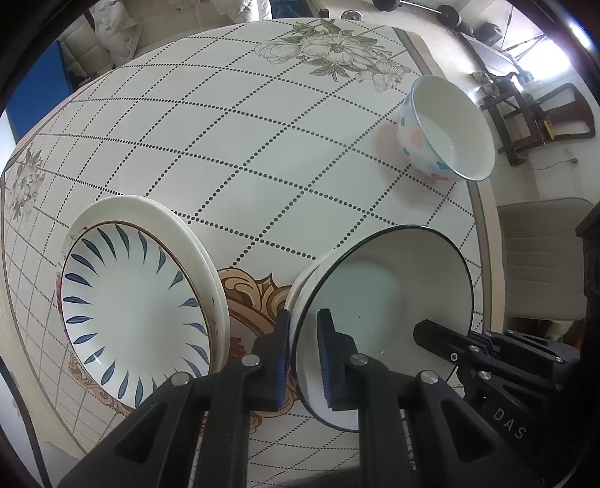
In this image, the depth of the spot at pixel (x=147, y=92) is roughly 17.1cm.
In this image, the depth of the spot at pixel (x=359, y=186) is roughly 20.6cm.
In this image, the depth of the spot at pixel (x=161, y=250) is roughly 15.1cm.
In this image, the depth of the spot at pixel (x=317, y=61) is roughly 19.4cm.
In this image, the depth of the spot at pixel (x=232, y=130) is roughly 18.9cm.
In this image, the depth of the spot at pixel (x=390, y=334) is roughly 15.9cm.
